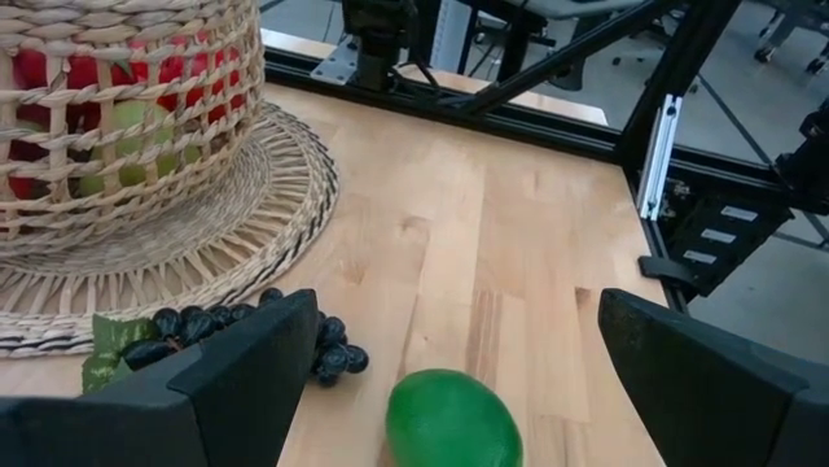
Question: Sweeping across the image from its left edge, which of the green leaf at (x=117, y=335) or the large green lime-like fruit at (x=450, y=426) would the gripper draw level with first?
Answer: the green leaf

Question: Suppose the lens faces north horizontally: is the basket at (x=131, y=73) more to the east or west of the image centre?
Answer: west

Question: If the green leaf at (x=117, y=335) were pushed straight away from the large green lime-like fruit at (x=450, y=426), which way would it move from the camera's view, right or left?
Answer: left

